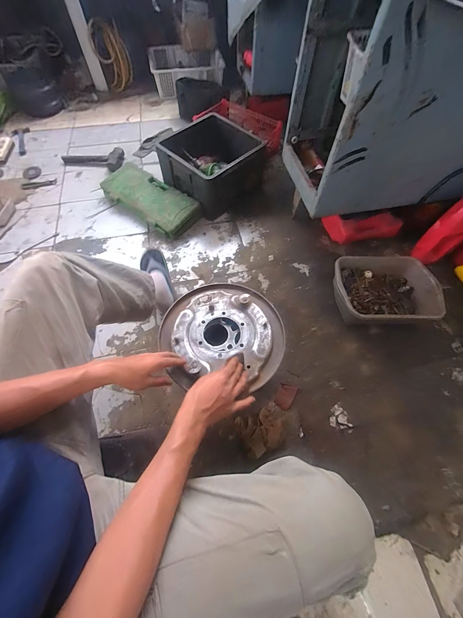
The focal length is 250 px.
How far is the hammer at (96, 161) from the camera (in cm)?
141.0
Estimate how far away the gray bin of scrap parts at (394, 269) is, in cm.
93.1
